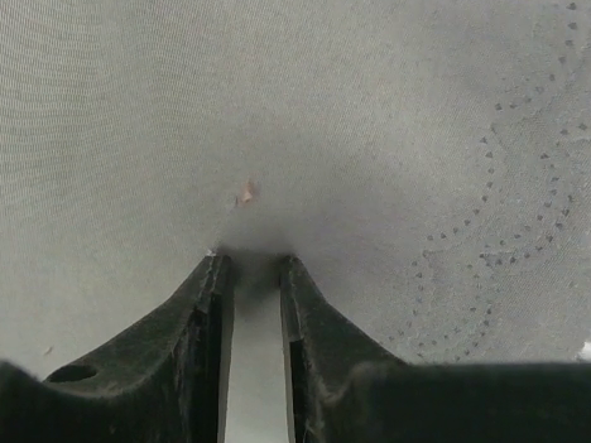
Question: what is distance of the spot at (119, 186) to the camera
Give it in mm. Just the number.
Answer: 140

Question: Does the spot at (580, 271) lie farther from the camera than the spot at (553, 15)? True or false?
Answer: true

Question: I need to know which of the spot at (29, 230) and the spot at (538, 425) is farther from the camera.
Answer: spot at (29, 230)

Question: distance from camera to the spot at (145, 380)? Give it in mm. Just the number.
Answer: 68

